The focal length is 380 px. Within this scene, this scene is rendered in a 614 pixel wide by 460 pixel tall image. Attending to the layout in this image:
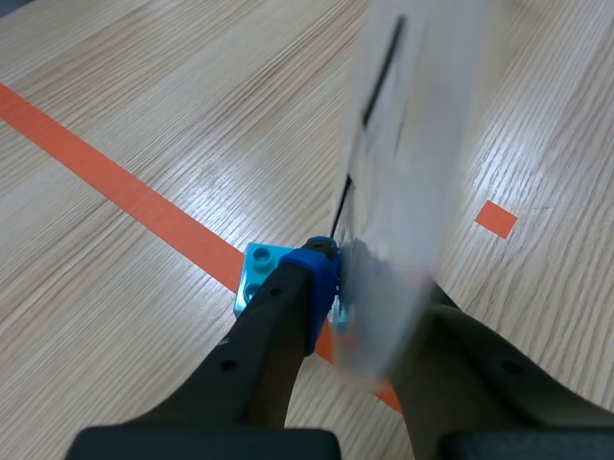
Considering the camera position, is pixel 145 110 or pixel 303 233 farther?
pixel 145 110

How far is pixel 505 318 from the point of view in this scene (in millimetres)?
196

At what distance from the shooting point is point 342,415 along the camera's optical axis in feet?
0.567

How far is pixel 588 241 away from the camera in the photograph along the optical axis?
0.219m

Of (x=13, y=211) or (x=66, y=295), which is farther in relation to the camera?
(x=13, y=211)

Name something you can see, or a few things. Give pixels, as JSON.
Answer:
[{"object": "blue block", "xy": [257, 279]}, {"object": "card", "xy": [403, 145]}]

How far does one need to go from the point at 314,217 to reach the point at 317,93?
0.105m

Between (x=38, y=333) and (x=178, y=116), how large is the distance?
0.514 ft

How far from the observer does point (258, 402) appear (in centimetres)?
6.9

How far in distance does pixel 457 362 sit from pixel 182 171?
20.4 centimetres

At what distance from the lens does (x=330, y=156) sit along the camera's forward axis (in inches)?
9.64

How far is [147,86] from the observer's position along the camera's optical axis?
10.68 inches

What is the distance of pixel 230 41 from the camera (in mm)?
298

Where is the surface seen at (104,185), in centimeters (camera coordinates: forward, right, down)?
(23.0, -12.7, -3.2)

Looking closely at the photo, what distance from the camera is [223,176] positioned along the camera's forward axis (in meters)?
0.235

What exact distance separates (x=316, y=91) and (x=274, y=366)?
0.767ft

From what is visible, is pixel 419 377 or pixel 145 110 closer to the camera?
pixel 419 377

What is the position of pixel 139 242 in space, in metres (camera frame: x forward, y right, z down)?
(0.212, -0.096, 0.003)
